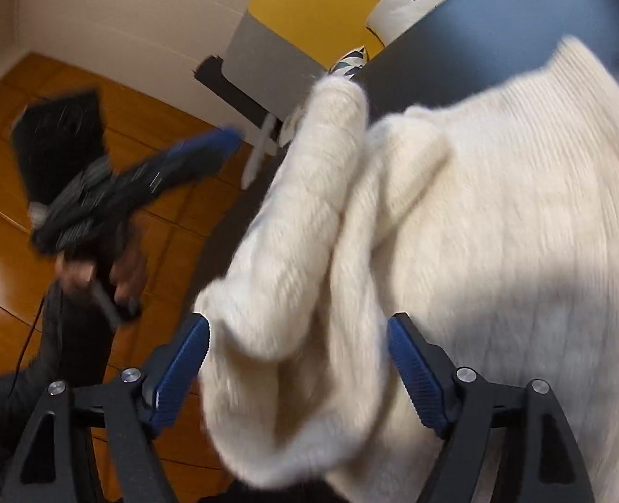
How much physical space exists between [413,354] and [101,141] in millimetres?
250

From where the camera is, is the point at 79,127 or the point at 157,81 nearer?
the point at 79,127

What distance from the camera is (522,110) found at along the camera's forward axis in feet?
0.438

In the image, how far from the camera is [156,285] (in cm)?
125.0

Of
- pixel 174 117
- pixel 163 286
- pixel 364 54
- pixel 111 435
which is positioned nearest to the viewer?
pixel 111 435

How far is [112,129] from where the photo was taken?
1.396 m

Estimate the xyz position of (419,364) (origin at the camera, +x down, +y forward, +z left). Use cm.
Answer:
(4.0, 9.0, -3.9)

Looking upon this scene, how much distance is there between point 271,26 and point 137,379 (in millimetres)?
1384

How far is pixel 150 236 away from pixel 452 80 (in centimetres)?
145.3

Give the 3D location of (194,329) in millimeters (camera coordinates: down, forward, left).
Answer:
(31, 104, 45)

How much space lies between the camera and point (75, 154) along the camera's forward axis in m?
0.159

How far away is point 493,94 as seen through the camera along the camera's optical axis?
16.1 cm

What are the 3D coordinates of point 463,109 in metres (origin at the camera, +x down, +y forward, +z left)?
(-0.112, 0.184, -0.125)

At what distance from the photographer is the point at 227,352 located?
5.28 inches

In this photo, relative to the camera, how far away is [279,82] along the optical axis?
1.210 metres

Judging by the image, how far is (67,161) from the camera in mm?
156

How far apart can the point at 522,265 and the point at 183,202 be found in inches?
63.35

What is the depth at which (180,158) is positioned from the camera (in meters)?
0.163

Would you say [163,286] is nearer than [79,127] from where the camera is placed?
No

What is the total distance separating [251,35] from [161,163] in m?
1.303

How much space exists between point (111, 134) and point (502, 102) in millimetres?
1967

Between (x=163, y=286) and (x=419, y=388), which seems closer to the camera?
(x=419, y=388)

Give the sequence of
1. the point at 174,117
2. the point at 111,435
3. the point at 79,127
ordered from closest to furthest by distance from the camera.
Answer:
the point at 111,435, the point at 79,127, the point at 174,117
